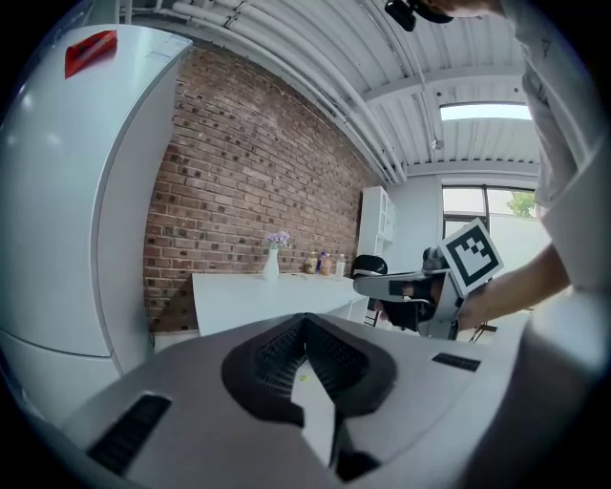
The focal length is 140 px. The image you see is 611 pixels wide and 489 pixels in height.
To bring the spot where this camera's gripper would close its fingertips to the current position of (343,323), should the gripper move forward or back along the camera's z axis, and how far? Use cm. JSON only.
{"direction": "back", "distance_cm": 1.8}

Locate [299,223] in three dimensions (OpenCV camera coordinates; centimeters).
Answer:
(-6.0, -18.0, 123.1)

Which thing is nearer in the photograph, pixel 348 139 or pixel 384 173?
pixel 348 139

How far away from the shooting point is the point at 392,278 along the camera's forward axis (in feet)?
0.536

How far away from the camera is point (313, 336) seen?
0.094 m

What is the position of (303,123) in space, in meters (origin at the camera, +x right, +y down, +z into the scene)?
(-0.030, -1.158, 1.138)

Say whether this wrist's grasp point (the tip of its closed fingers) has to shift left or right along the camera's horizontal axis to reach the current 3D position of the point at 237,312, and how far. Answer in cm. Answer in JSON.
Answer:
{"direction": "left", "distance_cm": 24.2}

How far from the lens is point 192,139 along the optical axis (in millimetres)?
603

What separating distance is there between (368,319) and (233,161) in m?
2.054

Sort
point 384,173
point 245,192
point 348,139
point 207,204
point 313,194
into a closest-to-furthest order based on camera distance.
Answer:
point 207,204 < point 245,192 < point 313,194 < point 348,139 < point 384,173

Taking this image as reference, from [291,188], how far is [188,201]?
0.756 meters

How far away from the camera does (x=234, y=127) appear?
0.756 meters

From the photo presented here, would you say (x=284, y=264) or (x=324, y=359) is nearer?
(x=324, y=359)

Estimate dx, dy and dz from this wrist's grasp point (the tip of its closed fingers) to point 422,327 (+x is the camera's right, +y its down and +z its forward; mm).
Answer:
(143, 54, 33)

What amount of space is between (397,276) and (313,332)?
5.13 inches

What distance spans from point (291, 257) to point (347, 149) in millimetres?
1604

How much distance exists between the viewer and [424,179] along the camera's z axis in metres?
2.306

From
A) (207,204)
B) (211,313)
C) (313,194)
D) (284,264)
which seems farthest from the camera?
(313,194)

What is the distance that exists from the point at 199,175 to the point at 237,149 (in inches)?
12.19

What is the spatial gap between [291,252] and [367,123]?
184.6cm

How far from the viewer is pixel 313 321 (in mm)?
96

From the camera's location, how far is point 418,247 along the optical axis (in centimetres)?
227.0

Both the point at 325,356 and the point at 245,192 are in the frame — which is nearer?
the point at 325,356

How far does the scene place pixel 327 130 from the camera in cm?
138.0

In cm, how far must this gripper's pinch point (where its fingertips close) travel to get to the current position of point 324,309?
52.4

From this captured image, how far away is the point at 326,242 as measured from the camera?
150.2cm

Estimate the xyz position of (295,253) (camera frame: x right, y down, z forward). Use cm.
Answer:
(-9.3, 7.5, 123.4)
